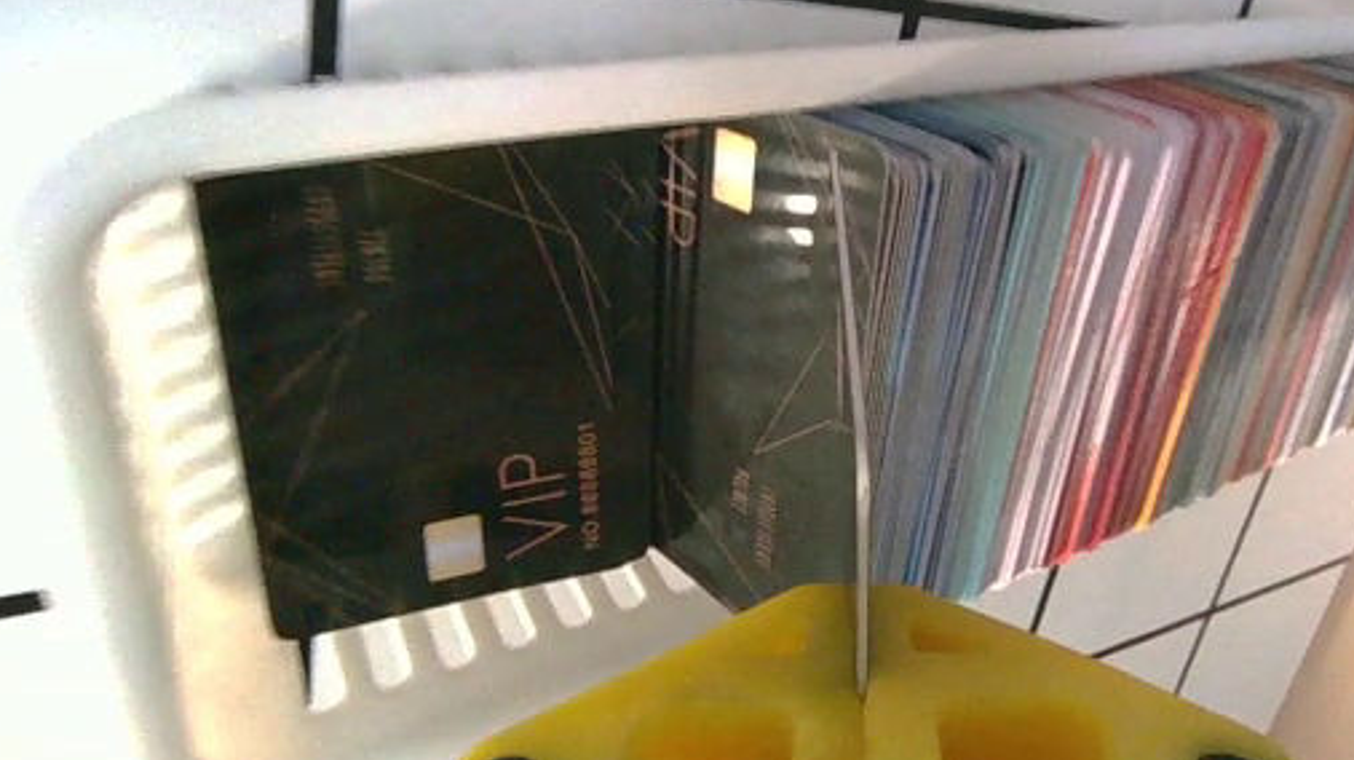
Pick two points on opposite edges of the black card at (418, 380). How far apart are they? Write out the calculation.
Actual size ≈ 6.0 cm
Endpoints: (234, 411), (654, 341)
Apparent size = sqrt((654 - 234)^2 + (411 - 341)^2) = 426 px
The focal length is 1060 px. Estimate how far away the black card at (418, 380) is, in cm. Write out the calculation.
Distance from the camera = focal length * actual size / apparent size = 1060 * 6.0 / 426 = 14.9 cm
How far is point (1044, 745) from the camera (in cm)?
7.1
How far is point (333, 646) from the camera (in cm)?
16.3
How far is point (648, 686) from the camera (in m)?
0.072
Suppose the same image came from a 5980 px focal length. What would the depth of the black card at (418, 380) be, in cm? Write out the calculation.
Distance from the camera = focal length * actual size / apparent size = 5980 * 6.0 / 426 = 84.2 cm
